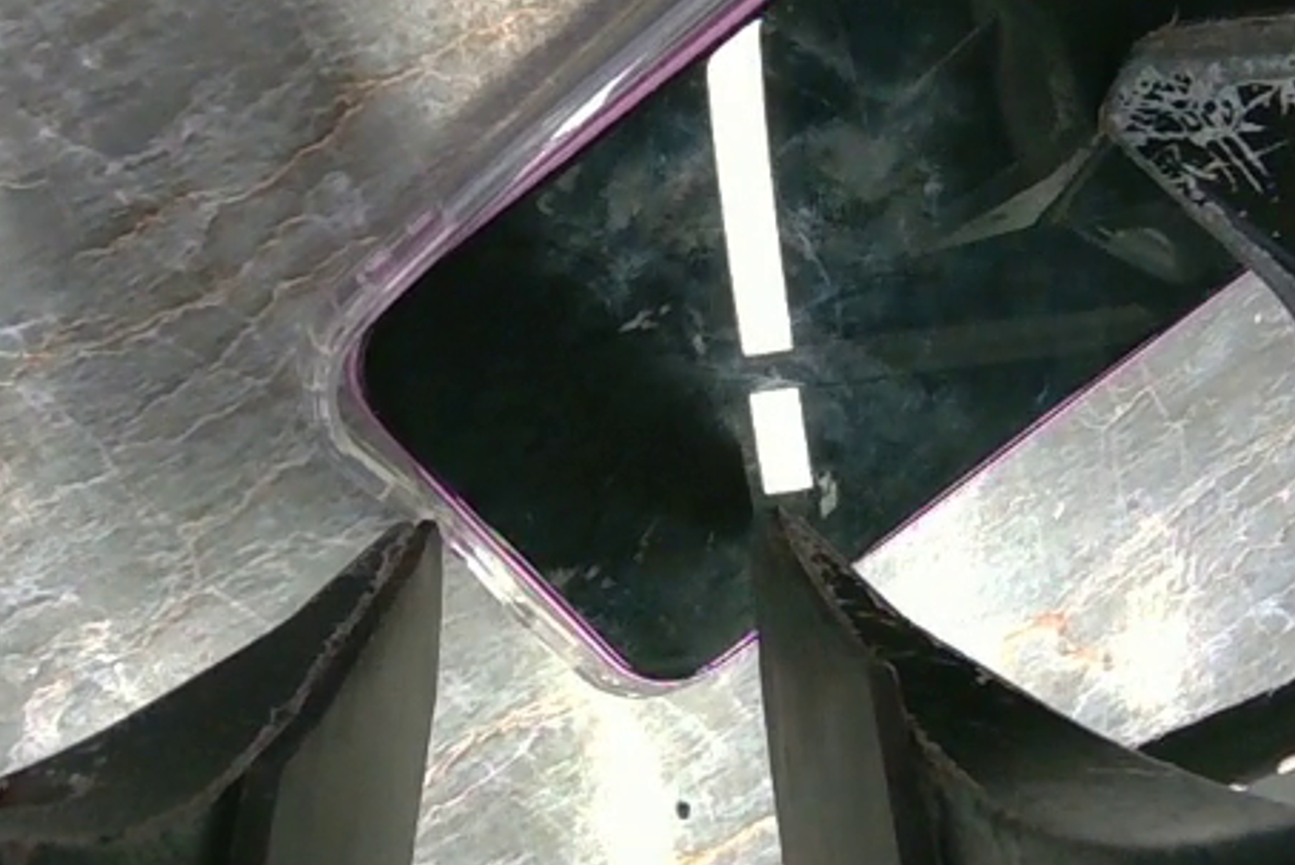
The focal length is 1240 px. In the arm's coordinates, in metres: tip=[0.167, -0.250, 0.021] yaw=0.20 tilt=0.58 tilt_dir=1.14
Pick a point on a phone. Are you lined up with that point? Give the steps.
Phone: pixel (774, 304)
Where the gripper would land: (570, 510)
Offset right in the image: about 0.028 m
Offset up in the image: about 0.025 m
Image right, in the arm's axes = (cos(yaw), sin(yaw)) = (cos(0.20), sin(0.20)) = (0.980, 0.199)
Image up, in the arm's axes = (-sin(yaw), cos(yaw)) = (-0.199, 0.980)
Move = offset right * image right + offset up * image up = 0.028 * (0.980, 0.199) + 0.025 * (-0.199, 0.980) = (0.022, 0.030) m
New position = tip + move = (0.167, -0.250) + (0.022, 0.030) = (0.189, -0.220) m
Distance to move = sqrt(0.022^2 + 0.030^2) = 0.037 m
Lined up (within 0.02 m)? 0.037 >= 0.02, so no
